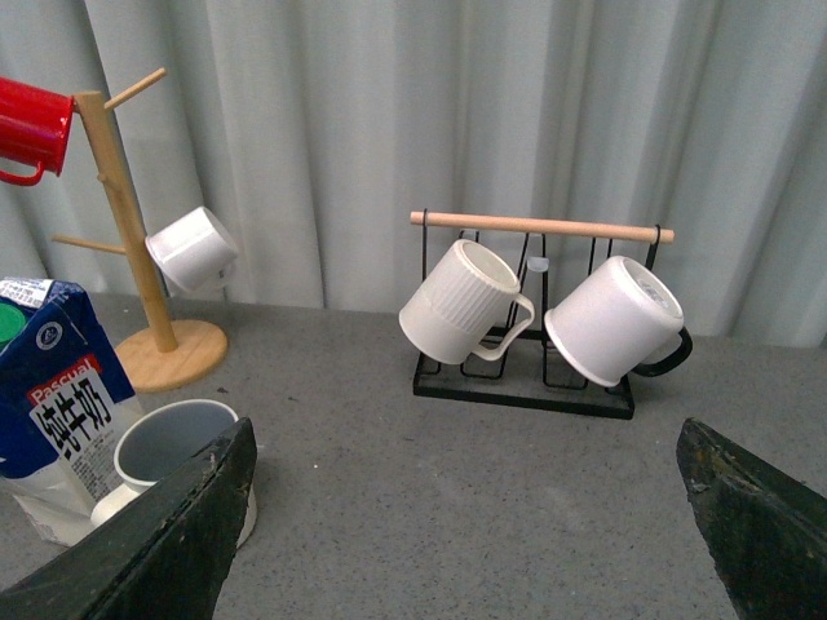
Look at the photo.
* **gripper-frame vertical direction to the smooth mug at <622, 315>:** down
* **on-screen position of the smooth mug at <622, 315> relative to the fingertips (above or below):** above
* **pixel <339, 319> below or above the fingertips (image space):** above
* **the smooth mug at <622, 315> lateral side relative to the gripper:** right
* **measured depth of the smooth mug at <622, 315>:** 432 mm
